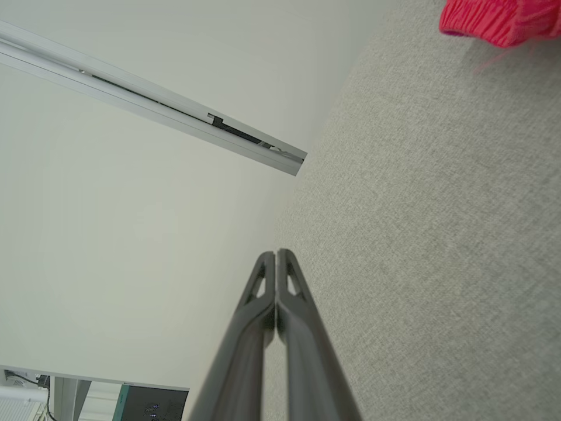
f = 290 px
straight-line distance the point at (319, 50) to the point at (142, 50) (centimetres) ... 31.8
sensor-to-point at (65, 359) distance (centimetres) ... 79.4
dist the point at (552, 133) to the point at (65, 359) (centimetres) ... 110.9
